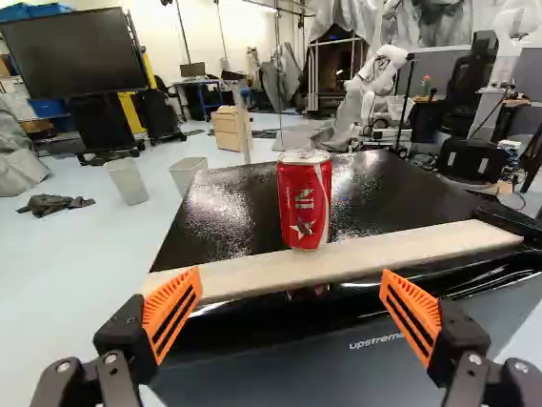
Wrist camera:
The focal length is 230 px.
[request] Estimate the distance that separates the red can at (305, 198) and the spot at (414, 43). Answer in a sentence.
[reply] Going straight from the red can at (305, 198) to the spot at (414, 43) covers 379cm.
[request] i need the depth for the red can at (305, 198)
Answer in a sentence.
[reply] The image puts the red can at (305, 198) at a depth of 22cm.
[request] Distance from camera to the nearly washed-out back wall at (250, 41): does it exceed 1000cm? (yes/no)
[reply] no
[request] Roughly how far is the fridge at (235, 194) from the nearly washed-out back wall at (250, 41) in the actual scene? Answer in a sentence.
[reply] As the crow flies, the fridge at (235, 194) to the nearly washed-out back wall at (250, 41) is 854cm.
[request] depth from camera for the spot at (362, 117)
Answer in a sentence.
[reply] The range from the camera to the spot at (362, 117) is 227cm.
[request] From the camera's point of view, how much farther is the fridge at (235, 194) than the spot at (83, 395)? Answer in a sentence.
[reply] Measured from the camera, the fridge at (235, 194) sits behind the spot at (83, 395) by 31cm.
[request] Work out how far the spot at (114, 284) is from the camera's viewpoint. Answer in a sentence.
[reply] The spot at (114, 284) is at a depth of 139cm.
